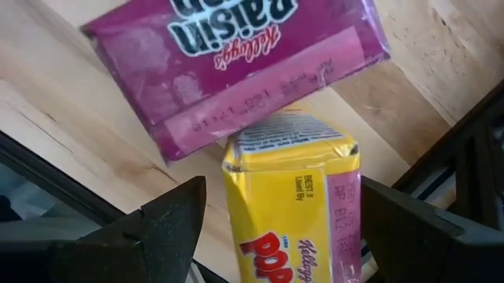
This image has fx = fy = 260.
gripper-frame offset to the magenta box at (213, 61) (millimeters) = 21 to the left, 52 up, 30 back
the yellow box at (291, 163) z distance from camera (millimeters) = 73
